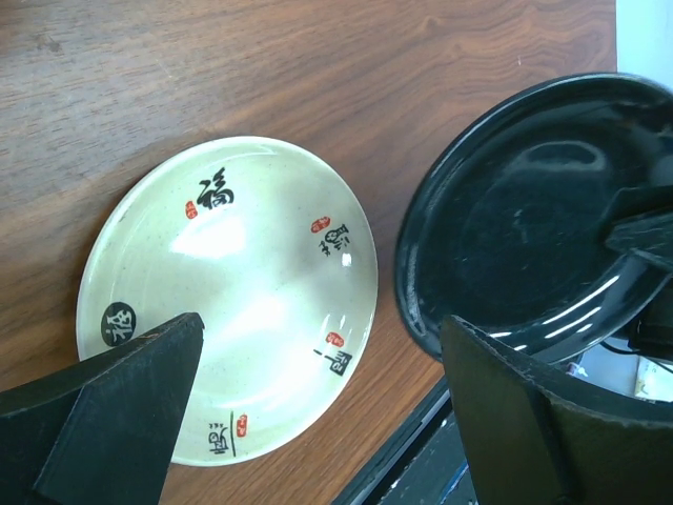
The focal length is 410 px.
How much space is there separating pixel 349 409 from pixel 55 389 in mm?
209

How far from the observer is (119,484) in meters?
0.09

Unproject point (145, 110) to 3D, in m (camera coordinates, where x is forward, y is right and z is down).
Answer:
(0.165, -0.080, -0.059)

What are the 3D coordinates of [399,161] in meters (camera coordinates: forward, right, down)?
(0.270, 0.037, -0.062)

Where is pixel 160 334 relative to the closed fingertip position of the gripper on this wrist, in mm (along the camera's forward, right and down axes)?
(-30, -45, -2)

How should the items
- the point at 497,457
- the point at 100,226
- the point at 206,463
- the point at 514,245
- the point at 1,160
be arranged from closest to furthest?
1. the point at 497,457
2. the point at 1,160
3. the point at 100,226
4. the point at 206,463
5. the point at 514,245

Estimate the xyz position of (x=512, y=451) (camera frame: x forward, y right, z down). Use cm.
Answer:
(8.9, 3.7, 4.3)

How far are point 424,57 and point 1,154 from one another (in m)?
0.24

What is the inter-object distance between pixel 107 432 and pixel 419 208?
0.13 meters

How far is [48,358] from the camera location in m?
0.15

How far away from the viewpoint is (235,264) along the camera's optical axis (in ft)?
0.65

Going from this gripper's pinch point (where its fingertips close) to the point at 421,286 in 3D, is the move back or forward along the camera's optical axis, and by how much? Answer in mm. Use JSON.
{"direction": "forward", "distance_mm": 41}

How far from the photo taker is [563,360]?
22.4cm

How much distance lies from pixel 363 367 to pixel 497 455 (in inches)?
6.94

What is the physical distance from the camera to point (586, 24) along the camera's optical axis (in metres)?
0.46

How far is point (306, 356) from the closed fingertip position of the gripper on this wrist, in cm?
8.7

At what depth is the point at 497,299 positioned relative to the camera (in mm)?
213

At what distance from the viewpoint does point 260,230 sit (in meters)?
0.20

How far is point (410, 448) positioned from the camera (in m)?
0.32

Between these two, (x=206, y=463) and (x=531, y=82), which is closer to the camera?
(x=206, y=463)

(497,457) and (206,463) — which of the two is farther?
(206,463)

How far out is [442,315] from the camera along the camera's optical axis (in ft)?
0.67

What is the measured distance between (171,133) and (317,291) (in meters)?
0.11

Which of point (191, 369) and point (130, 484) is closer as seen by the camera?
point (130, 484)

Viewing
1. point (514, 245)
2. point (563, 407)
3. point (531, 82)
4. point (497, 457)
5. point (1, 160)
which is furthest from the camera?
point (531, 82)

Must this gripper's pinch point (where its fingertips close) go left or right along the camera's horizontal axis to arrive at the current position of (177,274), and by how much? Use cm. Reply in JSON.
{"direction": "left", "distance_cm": 6.4}
